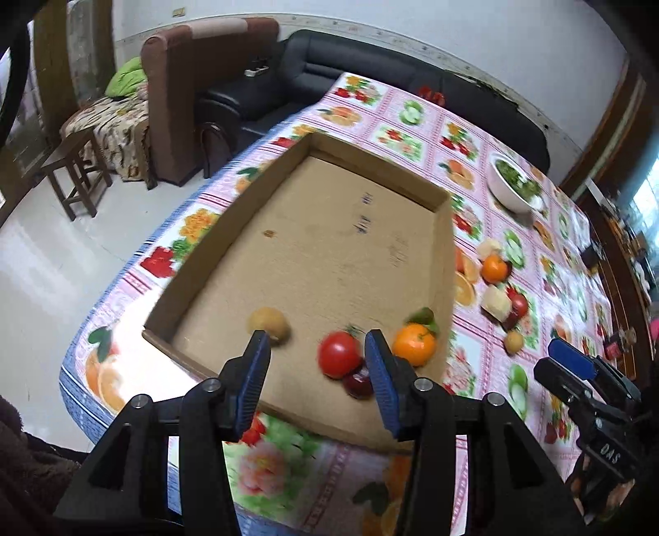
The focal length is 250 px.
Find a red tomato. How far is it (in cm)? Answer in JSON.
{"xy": [340, 358], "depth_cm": 16.2}
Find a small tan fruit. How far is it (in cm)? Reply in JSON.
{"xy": [268, 319], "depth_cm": 17.3}
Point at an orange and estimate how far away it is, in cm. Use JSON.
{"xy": [415, 343], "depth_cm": 17.8}
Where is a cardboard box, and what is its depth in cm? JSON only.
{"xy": [337, 237], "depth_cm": 25.6}
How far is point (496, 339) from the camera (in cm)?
23.2
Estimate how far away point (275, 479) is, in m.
0.131
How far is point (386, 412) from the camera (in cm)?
7.7
